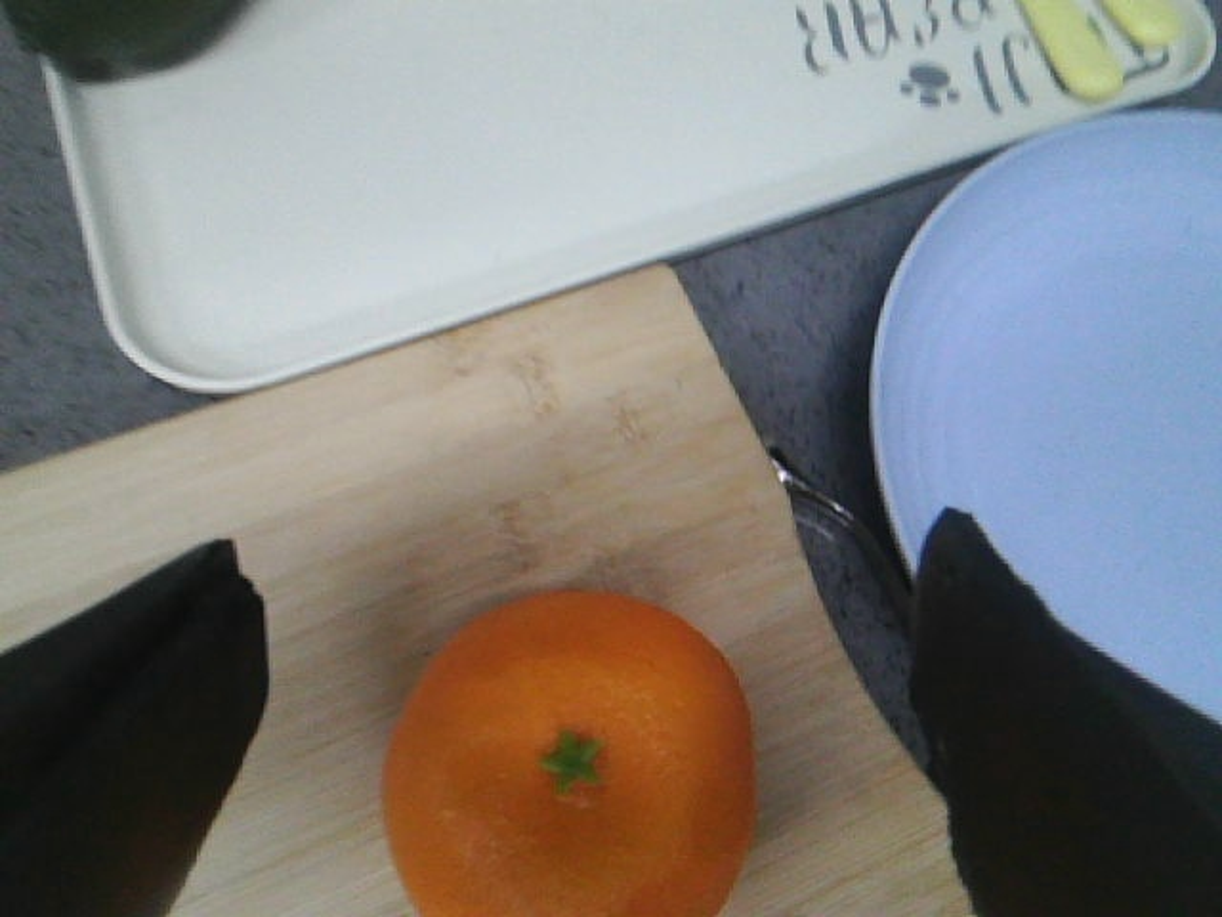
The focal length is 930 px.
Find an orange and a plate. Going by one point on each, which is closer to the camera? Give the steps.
Orange: pixel (569, 765), depth: about 16.5 cm
Plate: pixel (1045, 373), depth: about 28.2 cm
Depths: 16.5 < 28.2
Closer to the camera: orange
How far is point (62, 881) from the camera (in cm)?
6.8
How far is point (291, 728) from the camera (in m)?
0.22
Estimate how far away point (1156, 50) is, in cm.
33.3
